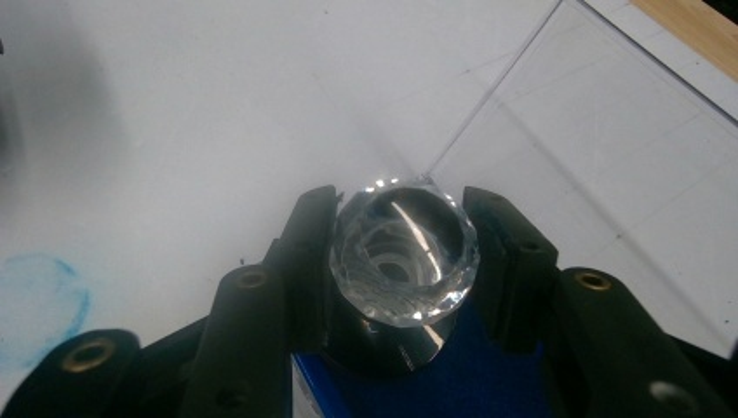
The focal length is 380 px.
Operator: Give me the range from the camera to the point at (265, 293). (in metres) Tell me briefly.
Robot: The point at (265, 293) sits 0.068 metres from the camera.
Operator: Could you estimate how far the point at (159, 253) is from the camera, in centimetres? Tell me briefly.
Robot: Along the camera's viewing axis, the point at (159, 253) is 15.8 centimetres out.
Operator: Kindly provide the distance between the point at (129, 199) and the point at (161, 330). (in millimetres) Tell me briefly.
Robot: The 3D distance between the point at (129, 199) and the point at (161, 330) comes to 62 millimetres.
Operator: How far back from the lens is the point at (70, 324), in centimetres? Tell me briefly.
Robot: Seen from the camera, the point at (70, 324) lies at a depth of 14.2 centimetres.
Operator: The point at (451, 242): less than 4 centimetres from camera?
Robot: No
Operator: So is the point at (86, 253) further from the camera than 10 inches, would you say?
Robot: No
